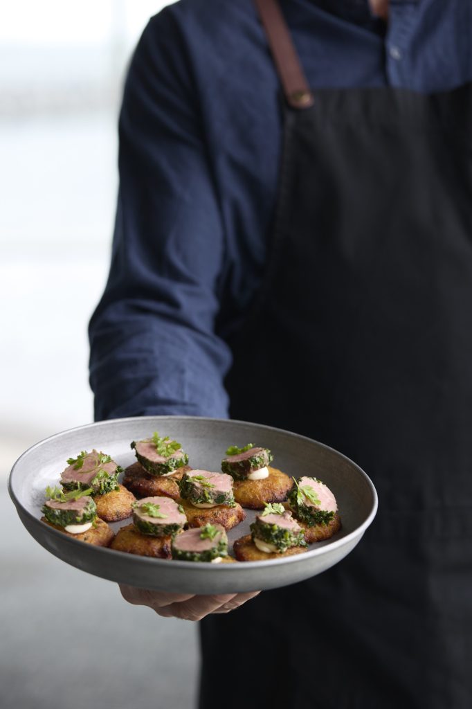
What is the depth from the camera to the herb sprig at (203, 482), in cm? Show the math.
Edge pixels: (188, 477), (213, 488)
Actual size parallel to the image plane ~ 1.9 cm
Size in pixels = sqrt((213 - 188)**2 + (488 - 477)**2) = 27 px
Focal length ~ 1730 px
Distance from the camera = focal length * actual size / size in pixels = 1730 * 1.9 / 27 = 121.7 cm
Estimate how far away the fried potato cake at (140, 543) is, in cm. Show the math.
Edge pixels: (112, 540), (171, 555)
Actual size parallel to the image plane ~ 4.3 cm
Size in pixels = sqrt((171 - 112)**2 + (555 - 540)**2) = 61 px
Distance from the camera = focal length * actual size / size in pixels = 1730 * 4.3 / 61 = 122.0 cm
